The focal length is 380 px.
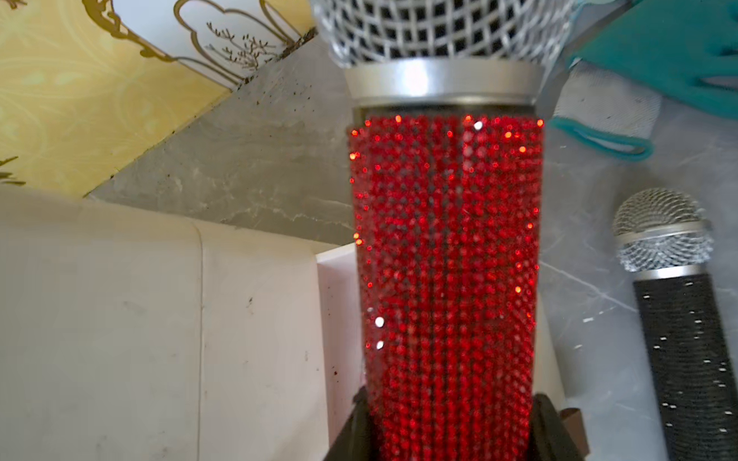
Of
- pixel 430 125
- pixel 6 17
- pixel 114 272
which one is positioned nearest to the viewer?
pixel 430 125

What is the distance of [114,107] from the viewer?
52.0cm

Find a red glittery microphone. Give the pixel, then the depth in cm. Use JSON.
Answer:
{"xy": [446, 270], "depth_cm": 6.1}

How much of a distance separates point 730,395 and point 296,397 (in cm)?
21.9

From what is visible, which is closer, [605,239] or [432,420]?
[432,420]

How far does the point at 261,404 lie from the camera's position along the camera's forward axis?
7.98 inches

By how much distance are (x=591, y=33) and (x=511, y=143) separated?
0.257 meters

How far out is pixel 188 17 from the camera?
0.418 meters

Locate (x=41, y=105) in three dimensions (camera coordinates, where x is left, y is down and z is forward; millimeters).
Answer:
(360, -136, 496)

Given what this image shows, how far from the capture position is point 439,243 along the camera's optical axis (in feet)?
0.198

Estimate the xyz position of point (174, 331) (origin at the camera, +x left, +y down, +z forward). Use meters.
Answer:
(0.077, 0.037, 0.176)

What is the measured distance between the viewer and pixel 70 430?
14.2 cm

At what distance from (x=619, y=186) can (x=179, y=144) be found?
19.56 inches

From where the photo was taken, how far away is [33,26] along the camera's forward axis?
1.344 feet

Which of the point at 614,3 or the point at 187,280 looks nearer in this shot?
the point at 187,280

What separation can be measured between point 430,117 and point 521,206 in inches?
0.83

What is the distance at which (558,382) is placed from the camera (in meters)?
0.229

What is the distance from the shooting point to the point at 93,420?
148 mm
